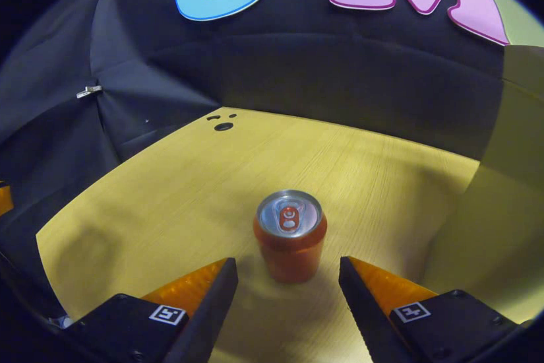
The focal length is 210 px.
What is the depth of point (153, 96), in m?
0.598
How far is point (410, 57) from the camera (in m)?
0.266
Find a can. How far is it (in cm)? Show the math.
Position in the image: (289, 220)
Edge pixels: (255, 236), (324, 236)
Size in the image = 324 − 255 = 69 px
True size ≈ 5.2 cm
Depth = focal length × true size / size in the image = 210 × 5.2 / 69 = 15.8 cm
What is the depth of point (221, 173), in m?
0.381
